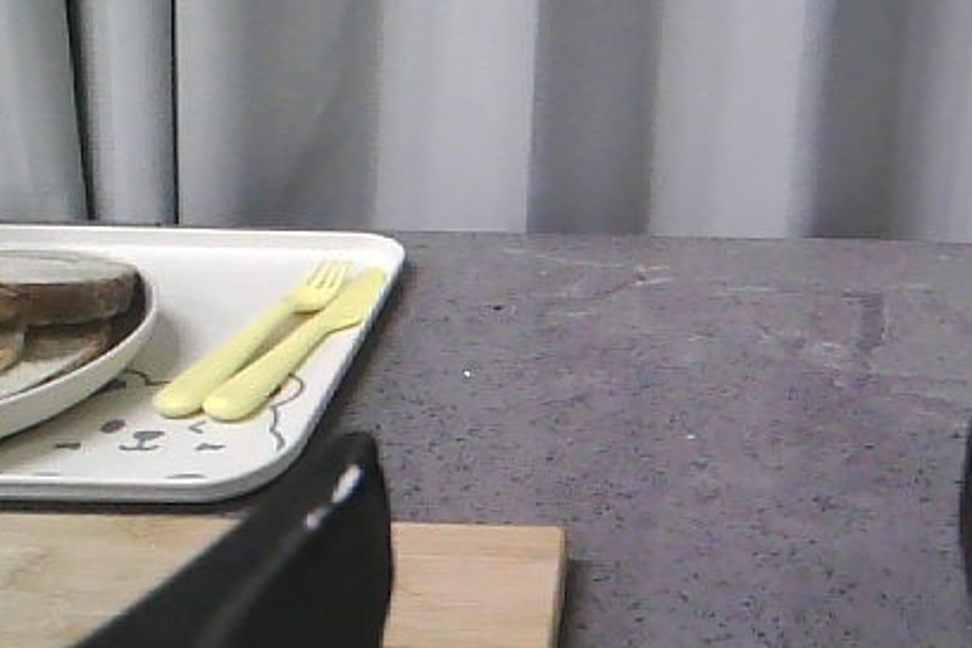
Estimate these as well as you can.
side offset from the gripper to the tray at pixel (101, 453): 233 millimeters left
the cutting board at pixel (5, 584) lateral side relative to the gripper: Left
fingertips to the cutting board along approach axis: 210 millimeters
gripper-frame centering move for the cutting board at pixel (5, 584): 215 millimeters left / 183 millimeters down
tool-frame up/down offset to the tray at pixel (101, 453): 200 millimeters down
